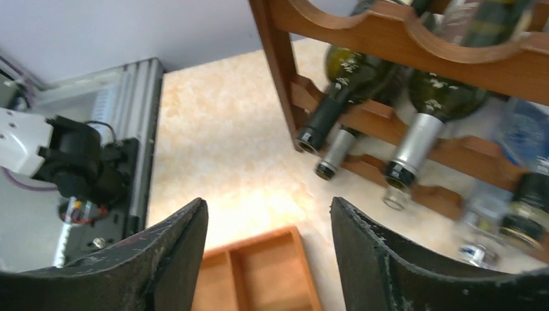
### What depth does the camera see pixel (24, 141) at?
353 mm

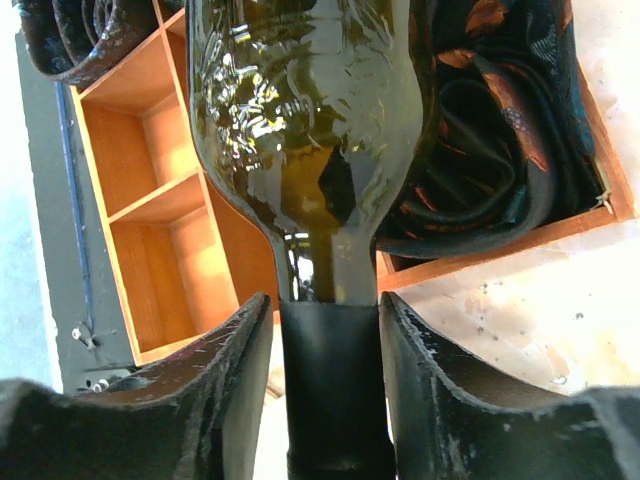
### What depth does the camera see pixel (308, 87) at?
99 mm

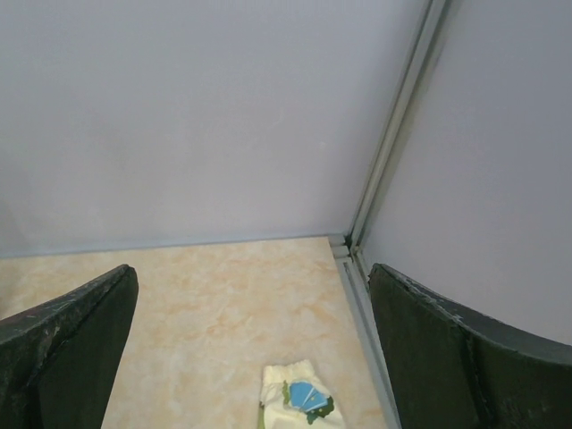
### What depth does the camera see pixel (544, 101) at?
367 mm

